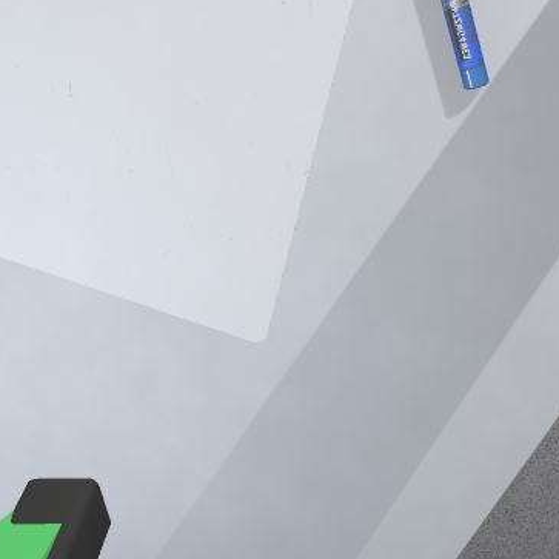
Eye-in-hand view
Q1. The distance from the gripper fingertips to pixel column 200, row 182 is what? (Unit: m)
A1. About 0.349m

